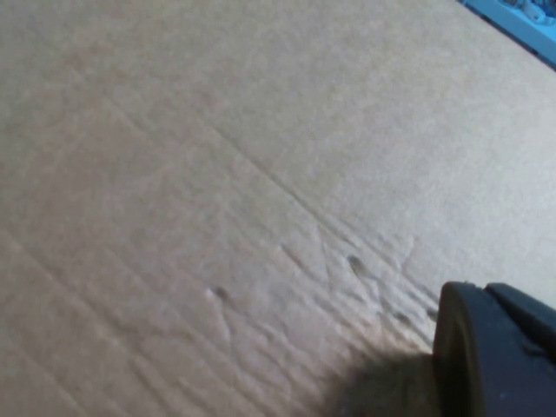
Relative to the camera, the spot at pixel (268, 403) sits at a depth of 113 millimetres.
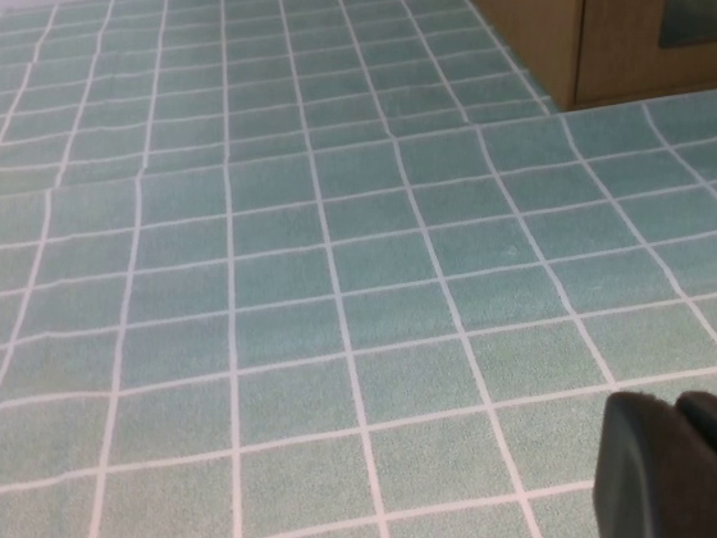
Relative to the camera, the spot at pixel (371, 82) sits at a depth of 528 millimetres.
